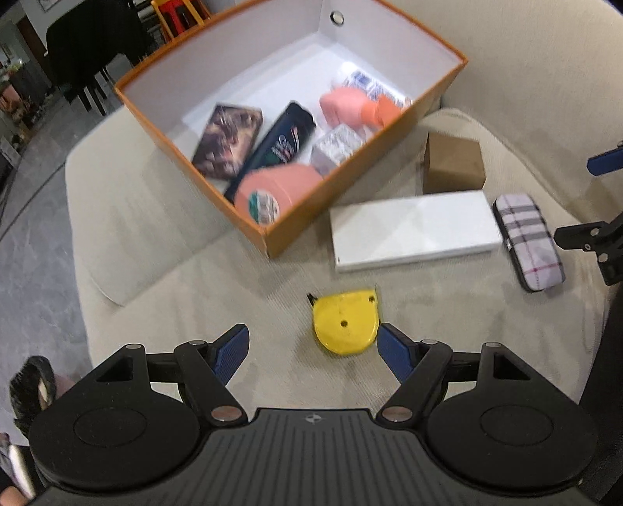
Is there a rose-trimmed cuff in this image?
No
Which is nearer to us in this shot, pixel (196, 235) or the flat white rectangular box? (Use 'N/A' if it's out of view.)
The flat white rectangular box.
